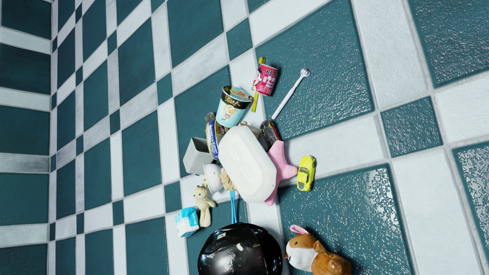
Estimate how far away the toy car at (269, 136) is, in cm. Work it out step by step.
Edge pixels: (263, 121), (274, 143)
Actual span across the view ≈ 7.8 cm
Span in pixels = √((274 - 263)² + (143 - 121)²) = 25 px
Focal length ≈ 350 px
Distance = focal length · actual span / span in pixels = 350 · 7.8 / 25 = 109.2 cm
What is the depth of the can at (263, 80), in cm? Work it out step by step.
Edge pixels: (269, 65), (259, 93)
Actual span across the view ≈ 9.6 cm
Span in pixels = √((269 - 259)² + (93 - 65)²) = 30 px
Distance = focal length · actual span / span in pixels = 350 · 9.6 / 30 = 112.0 cm
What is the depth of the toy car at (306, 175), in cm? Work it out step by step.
Edge pixels: (308, 155), (303, 191)
Actual span across the view ≈ 10.5 cm
Span in pixels = √((308 - 303)² + (191 - 155)²) = 36 px
Distance = focal length · actual span / span in pixels = 350 · 10.5 / 36 = 102.1 cm
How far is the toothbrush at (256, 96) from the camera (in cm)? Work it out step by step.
Edge pixels: (262, 57), (254, 112)
Actual span across the view ≈ 19.1 cm
Span in pixels = √((262 - 254)² + (112 - 57)²) = 56 px
Distance = focal length · actual span / span in pixels = 350 · 19.1 / 56 = 119.4 cm
